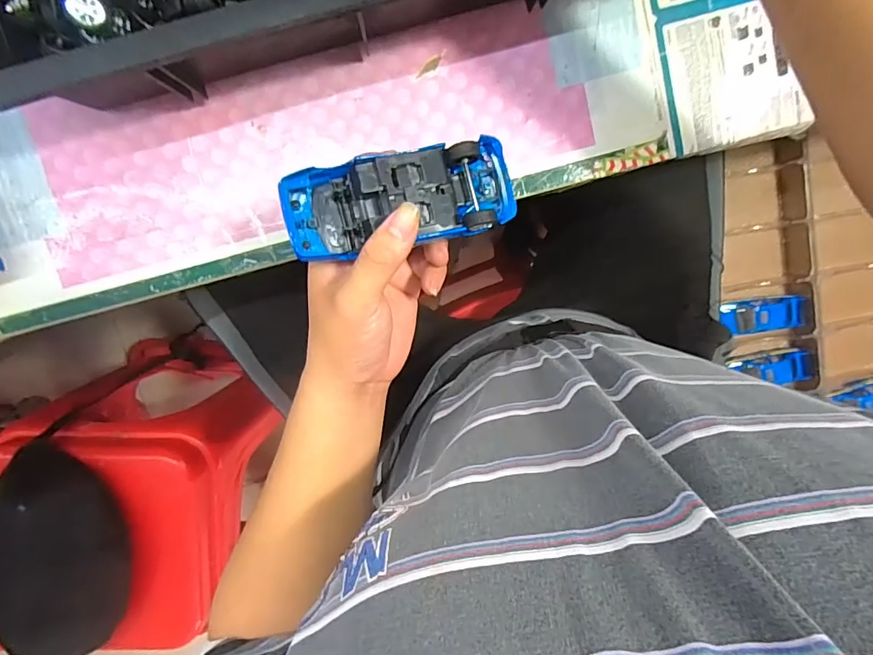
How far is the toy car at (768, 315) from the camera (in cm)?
68.2
